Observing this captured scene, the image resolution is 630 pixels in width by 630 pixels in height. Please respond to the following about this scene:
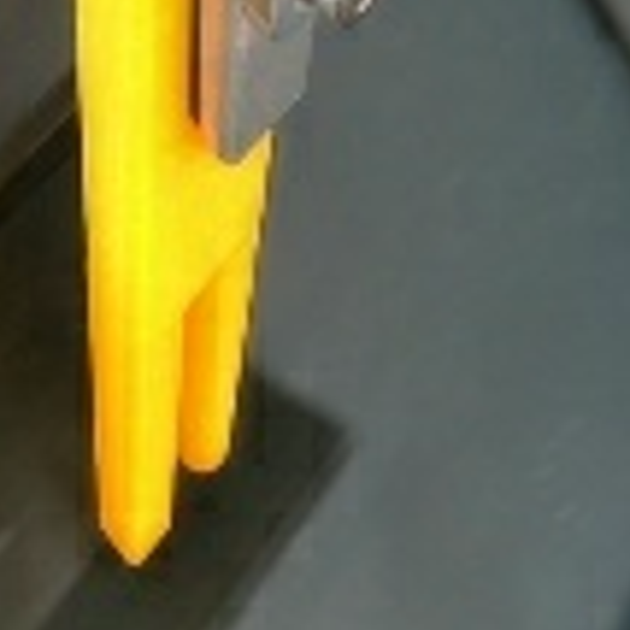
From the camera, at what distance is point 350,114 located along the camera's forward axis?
32.8 cm

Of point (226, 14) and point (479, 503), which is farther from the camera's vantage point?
point (479, 503)

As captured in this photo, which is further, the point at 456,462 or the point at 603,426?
the point at 603,426

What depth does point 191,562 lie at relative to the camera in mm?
244

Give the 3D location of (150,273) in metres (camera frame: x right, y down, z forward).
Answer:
(-0.029, -0.005, 0.157)

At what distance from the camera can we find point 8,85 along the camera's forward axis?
0.267 m

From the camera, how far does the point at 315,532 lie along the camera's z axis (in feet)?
0.960

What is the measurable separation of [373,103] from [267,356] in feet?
0.279

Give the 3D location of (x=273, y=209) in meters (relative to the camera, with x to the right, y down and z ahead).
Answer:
(-0.014, -0.026, 0.306)

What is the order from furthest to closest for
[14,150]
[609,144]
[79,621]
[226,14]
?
[609,144], [79,621], [14,150], [226,14]

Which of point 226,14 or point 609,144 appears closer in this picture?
point 226,14

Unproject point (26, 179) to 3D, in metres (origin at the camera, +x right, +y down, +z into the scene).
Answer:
(-0.075, -0.026, 0.229)

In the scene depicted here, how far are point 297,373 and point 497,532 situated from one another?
0.081 meters

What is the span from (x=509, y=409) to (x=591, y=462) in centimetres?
3.6

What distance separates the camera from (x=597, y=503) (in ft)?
1.147

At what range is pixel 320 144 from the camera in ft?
1.049

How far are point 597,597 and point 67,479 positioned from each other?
19.1 cm

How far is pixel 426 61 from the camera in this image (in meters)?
0.349

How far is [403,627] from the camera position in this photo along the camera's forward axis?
30.2cm

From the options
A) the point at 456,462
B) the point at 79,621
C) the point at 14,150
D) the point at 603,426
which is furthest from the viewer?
the point at 603,426

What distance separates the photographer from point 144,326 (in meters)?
0.165

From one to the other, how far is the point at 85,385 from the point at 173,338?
89 millimetres

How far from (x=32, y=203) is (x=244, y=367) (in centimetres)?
7.4
